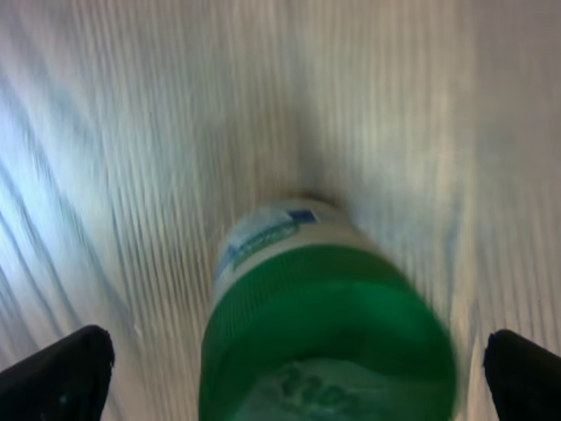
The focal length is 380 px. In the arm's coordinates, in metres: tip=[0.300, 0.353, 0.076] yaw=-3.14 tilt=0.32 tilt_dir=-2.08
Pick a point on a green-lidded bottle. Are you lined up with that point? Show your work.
Green-lidded bottle: at (327, 349)
Where the gripper would land: (306, 348)
Offset right in the picture ~ 0.004 m
Offset up in the picture ~ 0.002 m
Picture right, in the arm's axes = (cos(yaw), sin(yaw)) = (cos(-3.14), sin(-3.14)) = (-1.000, -0.002)
Picture up, in the arm's axes = (-sin(yaw), cos(yaw)) = (0.002, -1.000)
Move = offset right * picture right + offset up * picture up = 0.004 * (-1.000, -0.002) + 0.002 * (0.002, -1.000) = (-0.004, -0.002) m
New position = tip + move = (0.300, 0.353) + (-0.004, -0.002) = (0.296, 0.351) m
Distance to move = sqrt((-0.004)**2 + (-0.002)**2) = 0.004 m
Lined up (within 0.02 m)? 0.004 < 0.02, so yes
